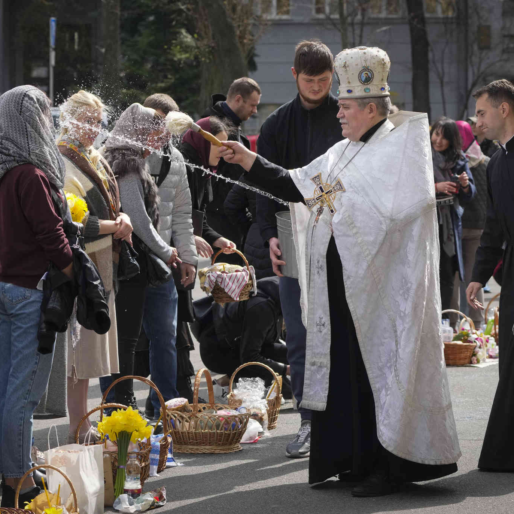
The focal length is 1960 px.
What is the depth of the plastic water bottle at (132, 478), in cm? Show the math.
Opposite edges: (135, 453), (131, 497)
Actual size ≈ 21.6 cm
Size in pixels = √((135 − 131)² + (497 − 453)²) = 44 px
Depth = focal length × actual size / size in pixels = 1960 × 21.6 / 44 = 962.2 cm
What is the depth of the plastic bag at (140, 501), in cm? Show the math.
Opposite edges: (113, 506), (166, 497)
Actual size ≈ 25.6 cm
Size in pixels = √((166 − 113)² + (506 − 497)²) = 54 px
Depth = focal length × actual size / size in pixels = 1960 × 25.6 / 54 = 929.2 cm
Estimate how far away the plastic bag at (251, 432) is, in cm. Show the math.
Opposite edges: (252, 419), (243, 443)
Actual size ≈ 16.3 cm
Size in pixels = √((252 − 243)² + (443 − 419)²) = 26 px
Depth = focal length × actual size / size in pixels = 1960 × 16.3 / 26 = 1228.8 cm
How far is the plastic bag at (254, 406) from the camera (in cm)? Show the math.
Opposite edges: (259, 378), (265, 431)
Actual size ≈ 34.3 cm
Size in pixels = √((265 − 259)² + (431 − 378)²) = 53 px
Depth = focal length × actual size / size in pixels = 1960 × 34.3 / 53 = 1268.5 cm
